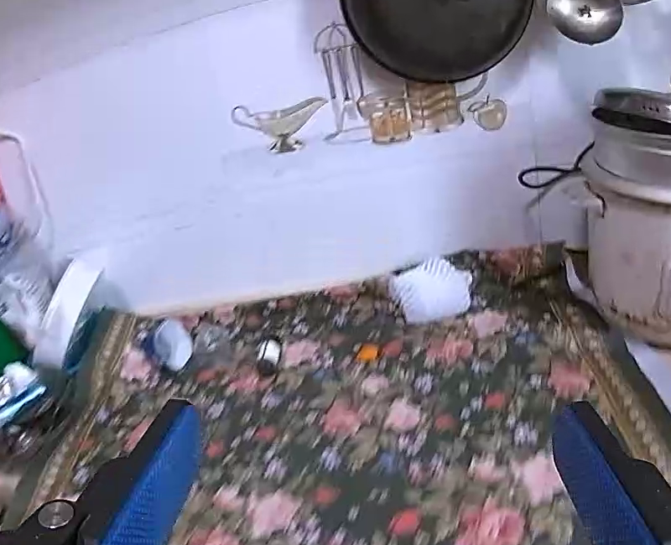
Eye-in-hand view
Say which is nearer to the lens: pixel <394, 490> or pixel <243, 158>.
pixel <394, 490>
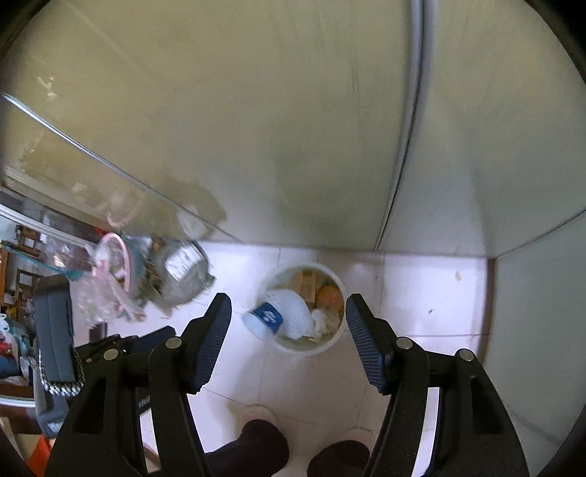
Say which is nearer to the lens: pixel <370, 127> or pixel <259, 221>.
pixel <370, 127>
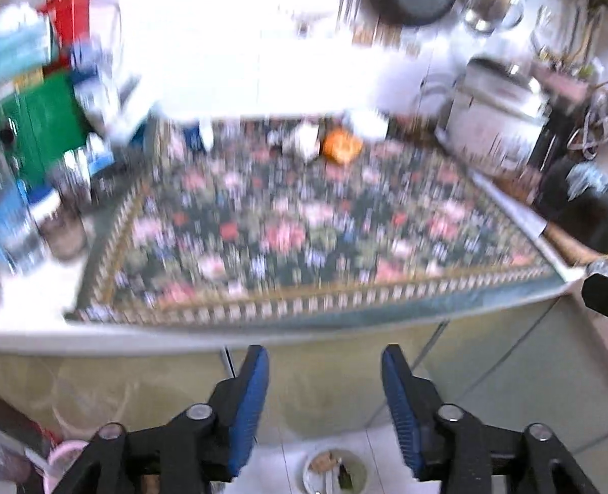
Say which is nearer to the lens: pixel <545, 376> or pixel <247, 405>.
pixel <247, 405>
